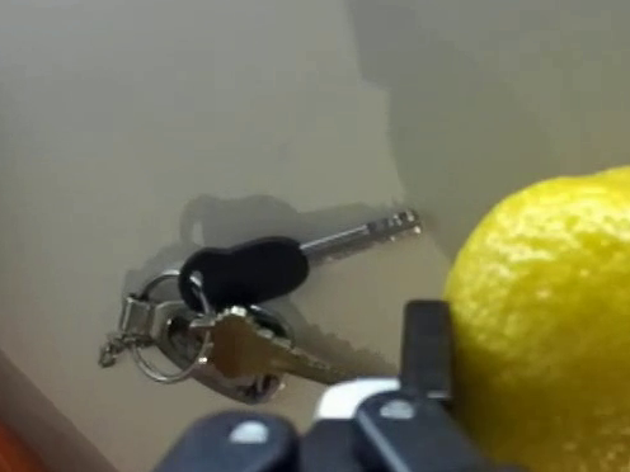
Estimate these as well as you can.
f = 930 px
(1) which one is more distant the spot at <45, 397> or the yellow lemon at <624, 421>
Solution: The spot at <45, 397>.
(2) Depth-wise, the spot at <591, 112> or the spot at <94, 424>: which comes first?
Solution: The spot at <591, 112>.
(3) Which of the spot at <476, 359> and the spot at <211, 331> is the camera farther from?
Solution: The spot at <211, 331>.
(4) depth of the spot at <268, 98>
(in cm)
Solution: 23.3 cm.
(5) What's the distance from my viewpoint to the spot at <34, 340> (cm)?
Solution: 26.9 cm.
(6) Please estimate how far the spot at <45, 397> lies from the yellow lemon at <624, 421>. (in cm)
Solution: 17.9 cm.
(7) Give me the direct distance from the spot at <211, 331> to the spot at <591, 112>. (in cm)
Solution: 10.5 cm.
